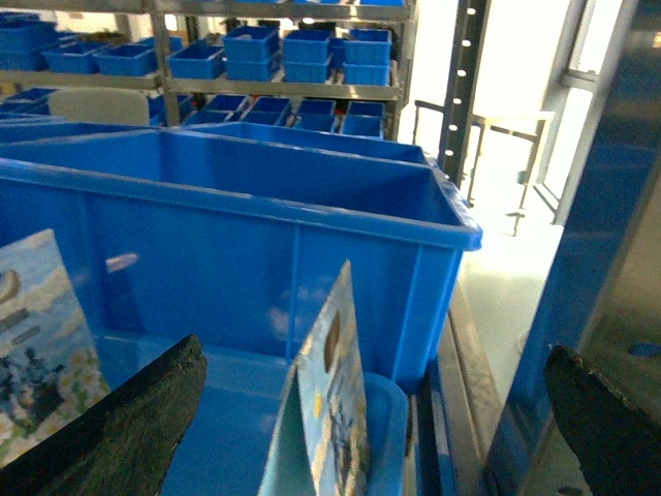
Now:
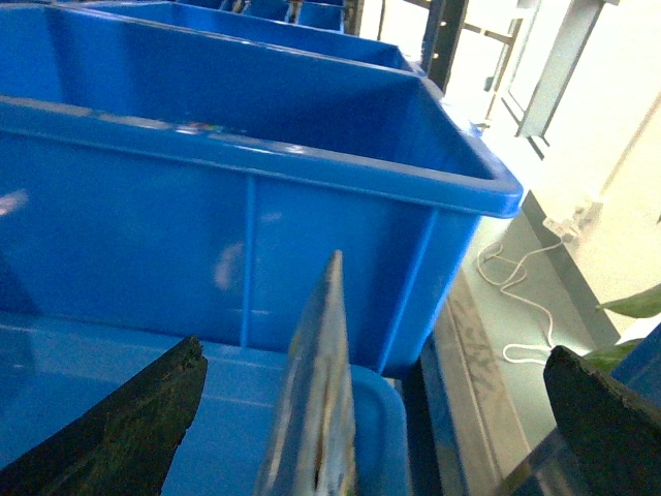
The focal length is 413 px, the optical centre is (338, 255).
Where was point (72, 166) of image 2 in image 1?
[187, 223]
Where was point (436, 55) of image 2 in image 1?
[450, 153]
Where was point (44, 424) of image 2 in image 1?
hidden
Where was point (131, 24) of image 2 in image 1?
[214, 139]
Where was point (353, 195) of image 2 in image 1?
[366, 239]
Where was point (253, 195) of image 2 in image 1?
[300, 240]
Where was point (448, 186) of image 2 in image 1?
[429, 231]
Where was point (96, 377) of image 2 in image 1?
hidden
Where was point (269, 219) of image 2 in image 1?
[309, 257]
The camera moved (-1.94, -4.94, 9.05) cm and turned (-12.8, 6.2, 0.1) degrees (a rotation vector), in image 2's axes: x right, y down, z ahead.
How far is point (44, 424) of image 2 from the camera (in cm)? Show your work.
In image 1: hidden, so can't triangulate
Depth: about 24.6 cm
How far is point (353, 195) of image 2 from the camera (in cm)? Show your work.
In image 1: (366, 239)
Lens distortion: small
Without the rotation = (366, 239) rotated by (12.8, -6.2, -0.1) degrees = (321, 144)
Parallax in y = 144 - 195 = -51 px
Pixels from centre = 144 - 255 = -111 px
Depth = (focal length * move down - pixels from centre * move ahead) / parallax = (413 * (-4.94) - (-111) * 9.05) / (-51) = (-2040.22 - (-1004.55)) / (-51) = -1035.67 / (-51) = 20.3 cm
